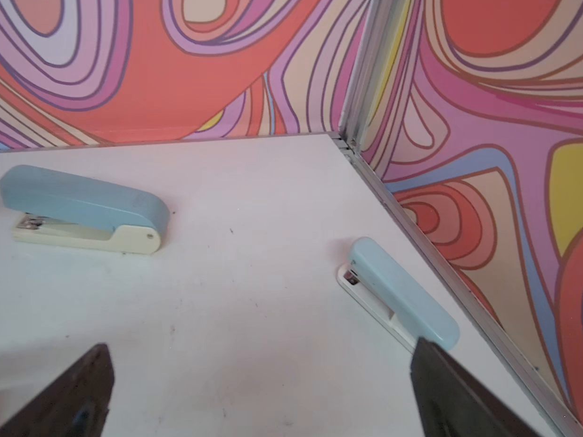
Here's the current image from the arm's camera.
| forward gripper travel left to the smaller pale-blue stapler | 13.6 centimetres |
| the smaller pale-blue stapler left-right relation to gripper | right |
